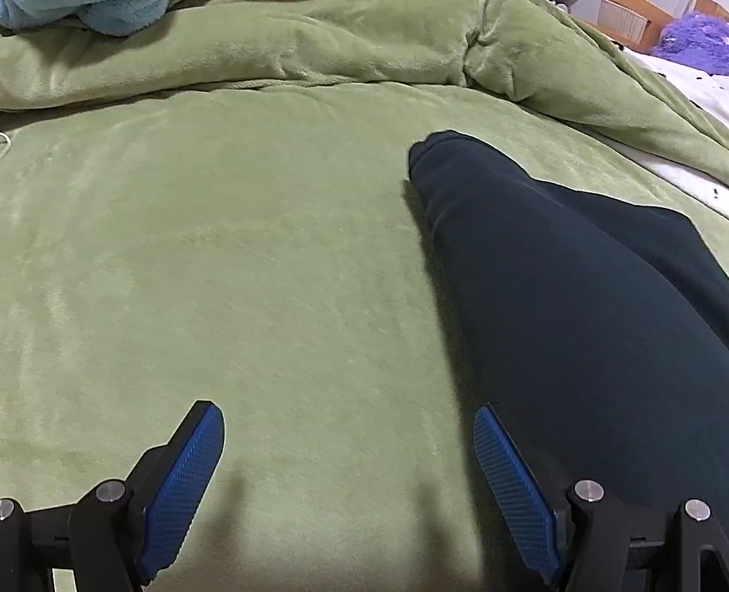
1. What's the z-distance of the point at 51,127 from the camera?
Estimated at 33.7 cm.
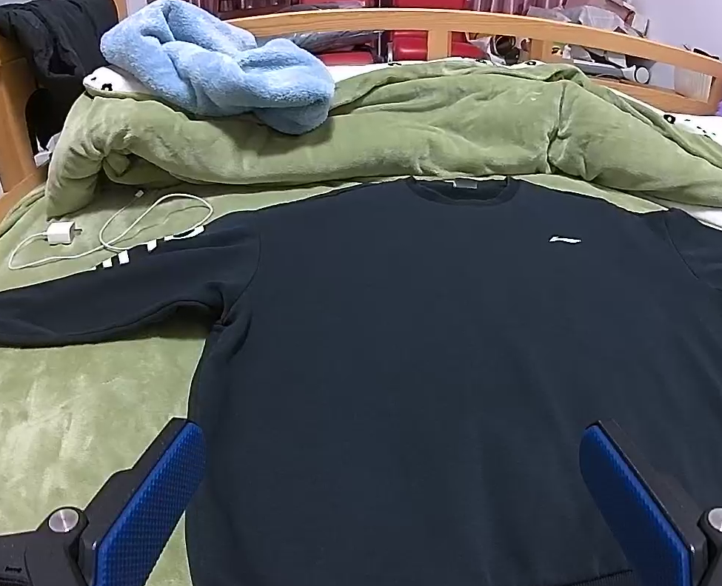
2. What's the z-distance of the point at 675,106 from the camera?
Estimated at 106.7 cm.
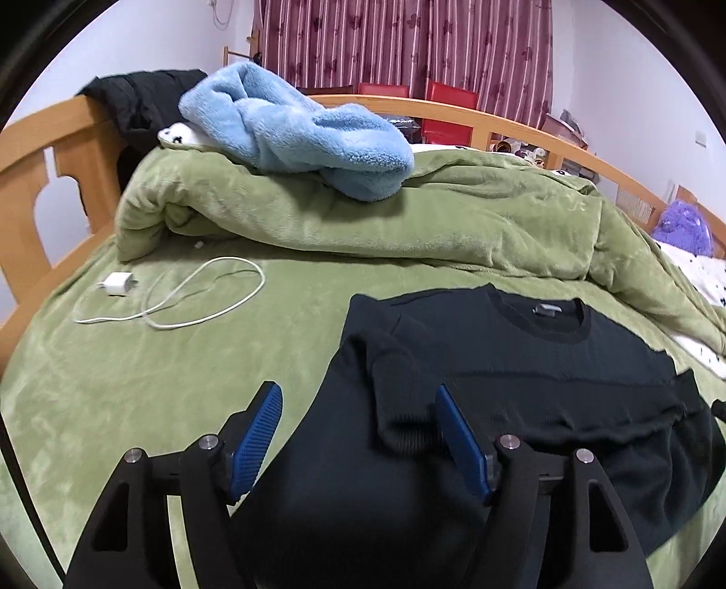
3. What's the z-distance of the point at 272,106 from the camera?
Estimated at 31.6 cm.
